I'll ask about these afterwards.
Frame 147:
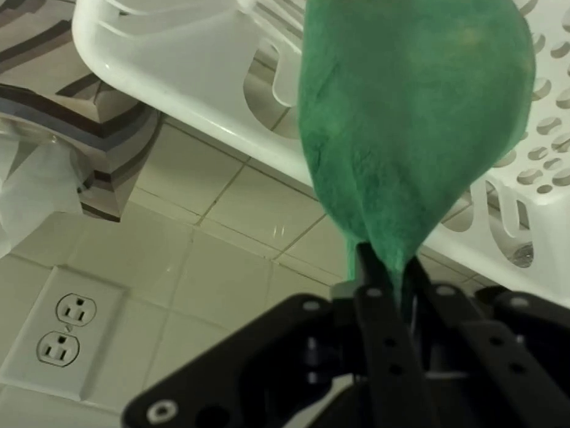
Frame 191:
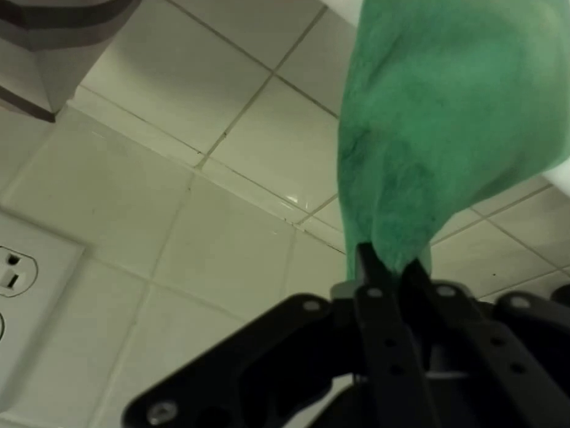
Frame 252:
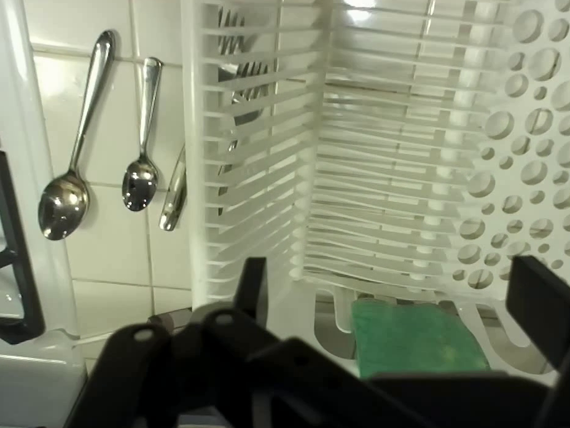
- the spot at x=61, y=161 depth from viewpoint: 41 cm.
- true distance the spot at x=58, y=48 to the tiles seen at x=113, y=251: 19 cm.
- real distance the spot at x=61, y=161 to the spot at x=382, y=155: 29 cm.
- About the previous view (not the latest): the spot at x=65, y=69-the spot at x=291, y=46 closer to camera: The spot at x=65, y=69.
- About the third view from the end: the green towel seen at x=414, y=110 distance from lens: 14 cm.
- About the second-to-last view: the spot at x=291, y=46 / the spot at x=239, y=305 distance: 20 cm.
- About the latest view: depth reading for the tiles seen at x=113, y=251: 45 cm.
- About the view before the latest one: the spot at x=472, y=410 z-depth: 8 cm.
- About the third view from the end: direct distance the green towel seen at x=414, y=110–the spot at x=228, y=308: 42 cm.
